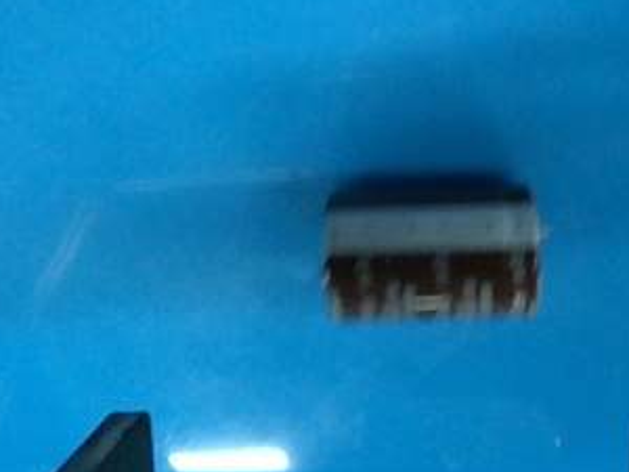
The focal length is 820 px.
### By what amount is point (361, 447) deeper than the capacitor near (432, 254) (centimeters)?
7.6

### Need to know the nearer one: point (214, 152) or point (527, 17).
point (527, 17)

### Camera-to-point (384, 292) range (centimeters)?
17.9

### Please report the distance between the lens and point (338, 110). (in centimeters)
18.2

